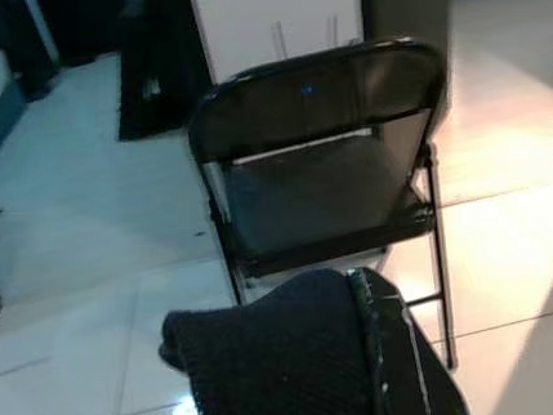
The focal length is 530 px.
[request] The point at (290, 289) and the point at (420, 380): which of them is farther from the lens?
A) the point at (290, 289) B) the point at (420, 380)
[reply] A
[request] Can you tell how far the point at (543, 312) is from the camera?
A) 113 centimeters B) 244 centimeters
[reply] A
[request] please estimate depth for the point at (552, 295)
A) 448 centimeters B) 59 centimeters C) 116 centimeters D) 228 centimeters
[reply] C
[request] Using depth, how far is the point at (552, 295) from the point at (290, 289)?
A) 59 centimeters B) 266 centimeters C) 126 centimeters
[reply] C
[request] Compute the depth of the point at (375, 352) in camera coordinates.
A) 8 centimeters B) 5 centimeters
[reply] A
